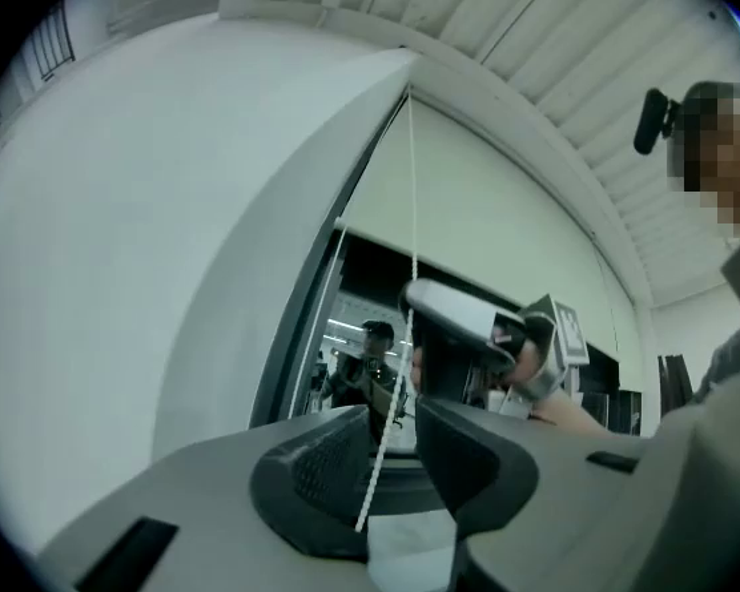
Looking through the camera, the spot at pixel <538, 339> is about one hundred thirty-seven millimetres away.
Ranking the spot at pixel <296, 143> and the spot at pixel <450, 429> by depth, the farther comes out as the spot at pixel <296, 143>.
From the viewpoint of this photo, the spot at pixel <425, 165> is five hundred eighteen millimetres away.
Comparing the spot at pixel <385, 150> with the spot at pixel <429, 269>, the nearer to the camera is the spot at pixel <429, 269>.
